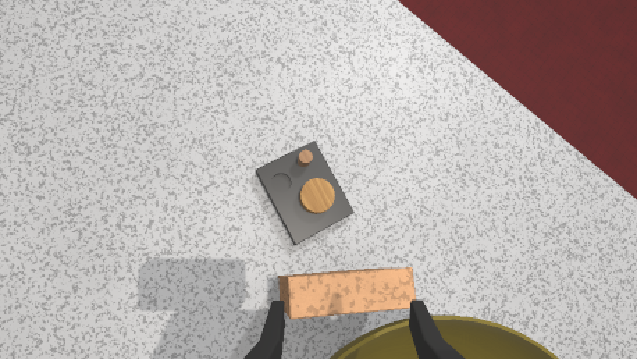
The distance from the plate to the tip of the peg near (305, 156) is 1.4 centimetres.
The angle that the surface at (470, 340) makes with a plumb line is 28 deg.
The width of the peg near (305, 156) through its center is 1.0 centimetres.
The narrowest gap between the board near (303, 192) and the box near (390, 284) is 2.2 centimetres.
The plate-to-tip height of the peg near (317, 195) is 1.0 centimetres.
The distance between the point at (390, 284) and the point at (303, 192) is 10.9 centimetres.
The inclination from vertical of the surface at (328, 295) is 90 deg.
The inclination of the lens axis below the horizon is 76 deg.
